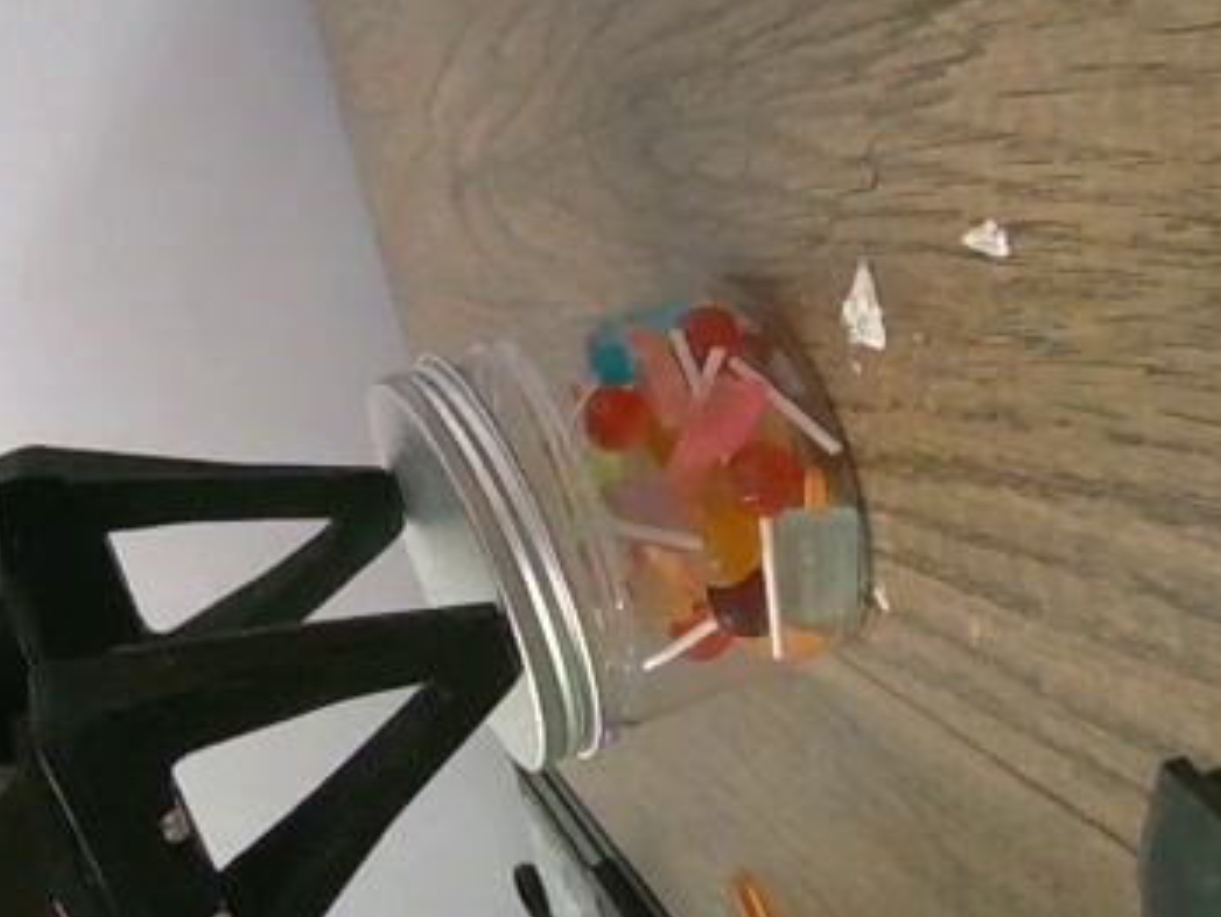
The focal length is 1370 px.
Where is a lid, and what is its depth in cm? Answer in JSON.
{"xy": [481, 540], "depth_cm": 24.1}
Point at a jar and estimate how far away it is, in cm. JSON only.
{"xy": [627, 477], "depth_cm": 25.0}
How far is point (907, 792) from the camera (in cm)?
27.0
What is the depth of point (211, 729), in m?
0.20
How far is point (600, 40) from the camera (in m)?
0.31
